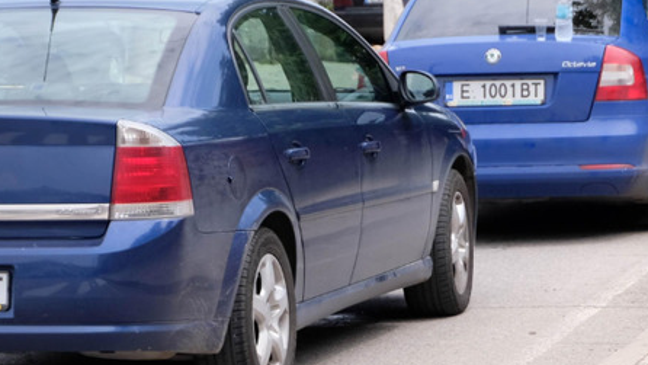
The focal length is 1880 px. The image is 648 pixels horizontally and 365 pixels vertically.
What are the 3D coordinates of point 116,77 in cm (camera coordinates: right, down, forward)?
(-73, -37, 666)

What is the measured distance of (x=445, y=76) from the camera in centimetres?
1090

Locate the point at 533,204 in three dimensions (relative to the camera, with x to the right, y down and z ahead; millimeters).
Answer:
(1485, 154, 13287)

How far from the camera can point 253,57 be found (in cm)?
716

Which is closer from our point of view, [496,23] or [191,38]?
[191,38]

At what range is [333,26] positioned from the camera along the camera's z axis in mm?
8205

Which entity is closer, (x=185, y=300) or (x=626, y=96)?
(x=185, y=300)

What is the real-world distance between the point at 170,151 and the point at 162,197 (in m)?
0.15

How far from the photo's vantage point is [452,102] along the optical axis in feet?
35.8

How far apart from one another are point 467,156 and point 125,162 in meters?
3.16

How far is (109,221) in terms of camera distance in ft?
20.2

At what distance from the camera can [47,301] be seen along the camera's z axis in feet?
20.1

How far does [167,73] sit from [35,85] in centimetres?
47

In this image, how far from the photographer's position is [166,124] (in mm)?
6323

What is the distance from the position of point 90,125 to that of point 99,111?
152 mm

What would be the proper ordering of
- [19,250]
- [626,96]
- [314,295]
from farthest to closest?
[626,96] → [314,295] → [19,250]

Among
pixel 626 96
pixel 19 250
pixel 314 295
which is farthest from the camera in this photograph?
pixel 626 96

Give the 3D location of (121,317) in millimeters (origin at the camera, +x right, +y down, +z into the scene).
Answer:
(-663, 442, 6177)

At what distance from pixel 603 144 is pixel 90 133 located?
5104mm

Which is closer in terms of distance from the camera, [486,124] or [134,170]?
[134,170]

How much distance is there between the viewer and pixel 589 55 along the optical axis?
10.8 m

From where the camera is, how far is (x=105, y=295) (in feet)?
20.1

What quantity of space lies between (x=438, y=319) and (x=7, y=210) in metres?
3.19
